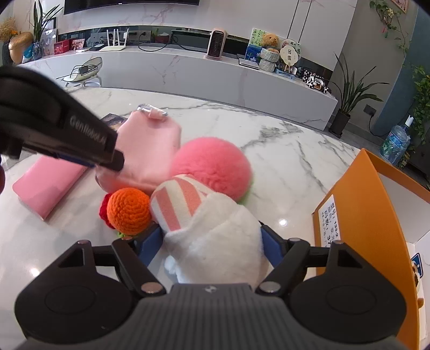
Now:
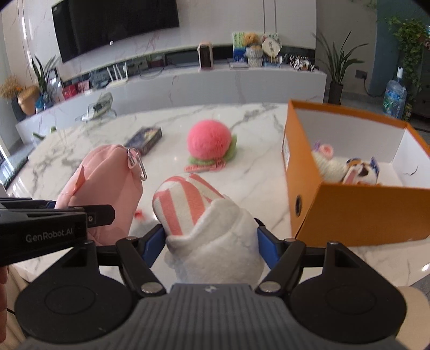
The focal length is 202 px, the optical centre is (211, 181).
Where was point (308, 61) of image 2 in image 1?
[322, 82]
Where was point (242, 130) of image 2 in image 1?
[257, 158]
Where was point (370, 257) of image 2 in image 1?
out of view
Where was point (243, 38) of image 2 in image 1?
[263, 37]
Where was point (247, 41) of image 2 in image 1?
[266, 41]
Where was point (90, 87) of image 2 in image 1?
[84, 47]
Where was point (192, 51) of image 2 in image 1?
[202, 36]
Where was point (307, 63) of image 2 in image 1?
[321, 83]
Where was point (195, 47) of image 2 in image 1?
[208, 32]
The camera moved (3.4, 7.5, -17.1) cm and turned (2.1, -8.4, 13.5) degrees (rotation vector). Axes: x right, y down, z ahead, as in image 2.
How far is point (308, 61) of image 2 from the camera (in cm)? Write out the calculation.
Same point in image 1: (322, 82)
Lens distortion: too large to triangulate
Depth: about 135.5 cm
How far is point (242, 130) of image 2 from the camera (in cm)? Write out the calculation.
Same point in image 1: (257, 158)
Lens distortion: small
Corrected for the turn = (257, 158) rotated by (-2.1, 8.4, -13.5) degrees = (283, 151)
Parallax in x = 283 - 242 = 41 px
Pixels from centre = 283 - 211 = 72 px
Depth = (focal length * move right - pixels from centre * move ahead) / parallax = (202 * 3.4 - 72 * (-17.1)) / 41 = (686.8 - (-1231.2)) / 41 = 1918 / 41 = 46.8 cm
